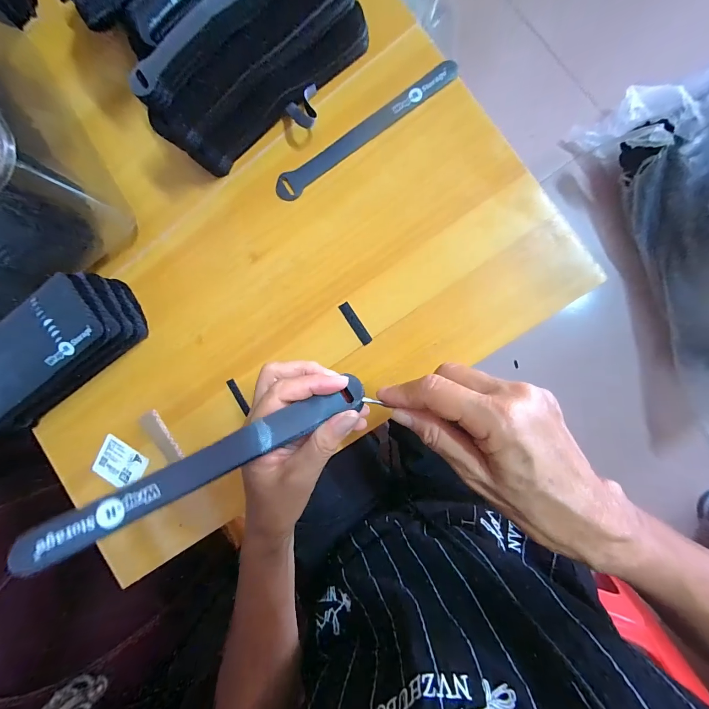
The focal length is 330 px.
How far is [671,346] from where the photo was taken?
0.670m

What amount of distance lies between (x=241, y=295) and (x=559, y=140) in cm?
79.9

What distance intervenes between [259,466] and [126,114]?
43.7 centimetres

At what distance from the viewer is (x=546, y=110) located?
0.727 meters

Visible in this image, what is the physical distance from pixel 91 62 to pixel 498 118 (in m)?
0.789

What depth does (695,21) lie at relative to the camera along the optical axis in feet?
2.809

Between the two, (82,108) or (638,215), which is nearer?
(82,108)

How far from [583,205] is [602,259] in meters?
0.128

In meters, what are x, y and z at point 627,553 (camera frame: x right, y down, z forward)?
(0.141, 0.103, 0.171)

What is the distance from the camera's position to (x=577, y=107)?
2.282ft

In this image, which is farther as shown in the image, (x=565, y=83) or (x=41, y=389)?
(x=565, y=83)

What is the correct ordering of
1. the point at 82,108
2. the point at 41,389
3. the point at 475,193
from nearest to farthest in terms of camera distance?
the point at 475,193 < the point at 41,389 < the point at 82,108

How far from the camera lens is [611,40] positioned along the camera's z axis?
983 mm

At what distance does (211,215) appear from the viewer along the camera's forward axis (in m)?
0.358

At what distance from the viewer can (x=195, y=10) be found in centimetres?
27.0

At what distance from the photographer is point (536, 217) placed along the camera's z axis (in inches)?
11.82

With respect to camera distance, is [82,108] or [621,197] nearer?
[82,108]

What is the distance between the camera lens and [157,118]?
29.7 centimetres

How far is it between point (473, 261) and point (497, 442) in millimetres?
198

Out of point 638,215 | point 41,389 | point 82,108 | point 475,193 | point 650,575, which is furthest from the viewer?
point 638,215

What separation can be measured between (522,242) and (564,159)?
2.048 feet

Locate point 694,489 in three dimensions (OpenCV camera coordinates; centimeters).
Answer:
(75.2, 29.8, 73.0)

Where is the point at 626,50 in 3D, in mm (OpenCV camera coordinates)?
(803, -899, 976)
